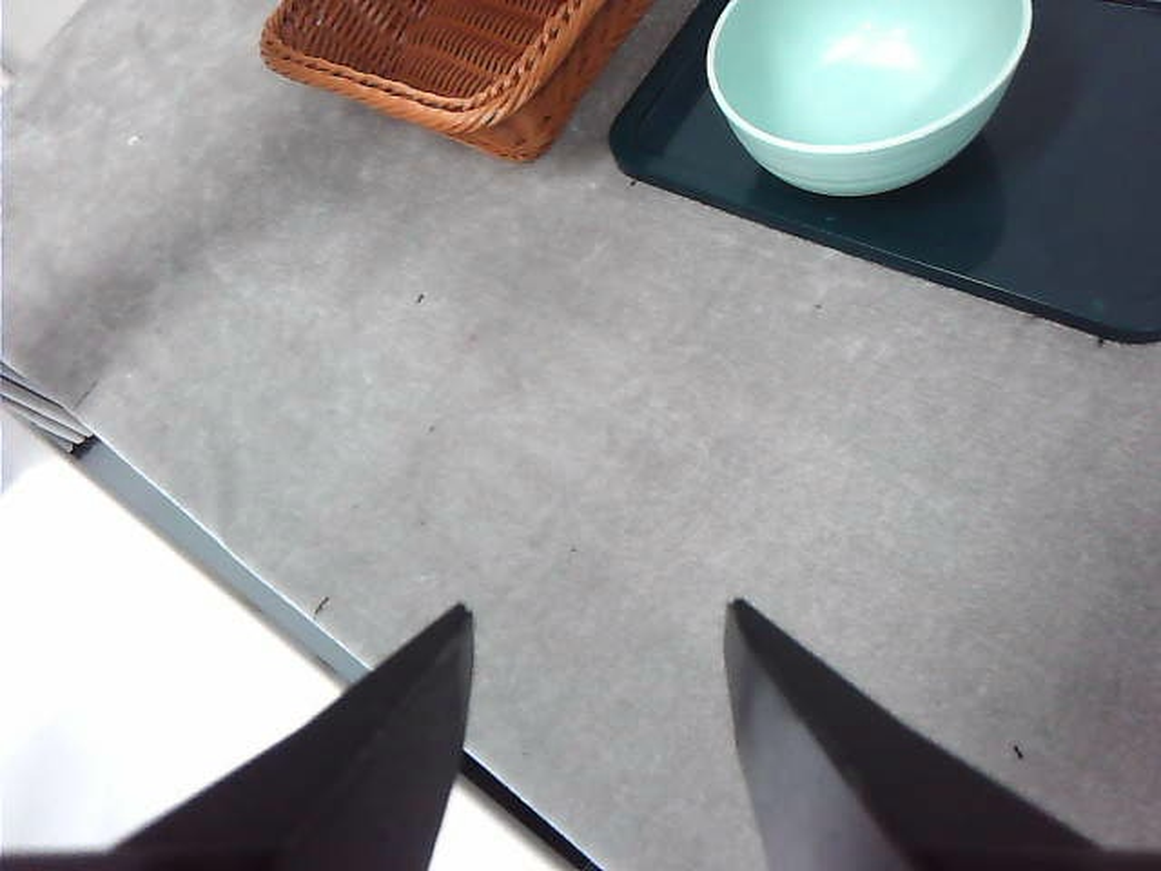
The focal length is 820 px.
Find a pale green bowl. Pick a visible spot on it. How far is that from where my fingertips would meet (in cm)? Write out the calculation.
Where the fingertips would meet: at (601, 629), depth ≈ 12.3 cm
Pale green bowl: at (853, 98), depth ≈ 37.1 cm
Ahead = object depth − fingertip depth = 37.1 − 12.3 = 24.8 cm
Right of the fingertips ≈ 11.6 cm
Down from the fingertips ≈ -18.0 cm
Total distance = √(ahead² + right² + down²) = √(24.8² + 11.6² + (-18.0)²) = 32.8 cm
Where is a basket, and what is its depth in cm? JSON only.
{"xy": [514, 80], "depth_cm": 36.7}
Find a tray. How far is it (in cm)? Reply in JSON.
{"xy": [1038, 222], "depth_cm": 32.4}
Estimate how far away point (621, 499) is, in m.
0.336
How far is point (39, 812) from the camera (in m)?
0.368
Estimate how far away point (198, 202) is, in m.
0.509
